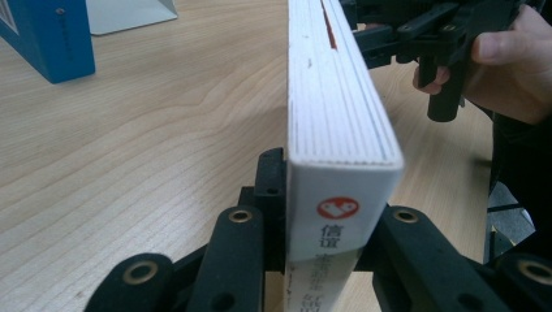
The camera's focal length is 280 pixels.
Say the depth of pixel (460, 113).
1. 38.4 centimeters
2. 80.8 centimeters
1.
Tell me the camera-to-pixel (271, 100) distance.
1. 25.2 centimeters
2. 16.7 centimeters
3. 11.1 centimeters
1.
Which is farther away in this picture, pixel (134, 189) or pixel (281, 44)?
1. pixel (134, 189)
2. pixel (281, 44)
2.
